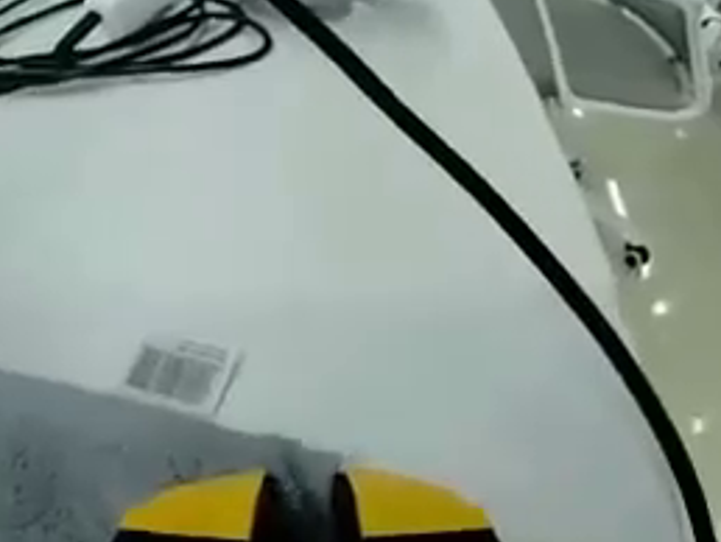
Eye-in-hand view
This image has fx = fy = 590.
Query: How far from the camera would you say the white table at <155, 196> is (cm)? Digits only.
Result: 21.1
Query: Which one is less deep in the scene, pixel <110, 101> or pixel <431, 308>?
Result: pixel <431, 308>
Query: distance from camera to pixel <660, 258> (cm)? Digits only.
Result: 138.4
Query: distance pixel <264, 493> and the white table at <155, 196>
[cm] Digits only.
Result: 13.8
Query: Which has the larger depth value, pixel <319, 57> or pixel <434, 445>?
Result: pixel <319, 57>
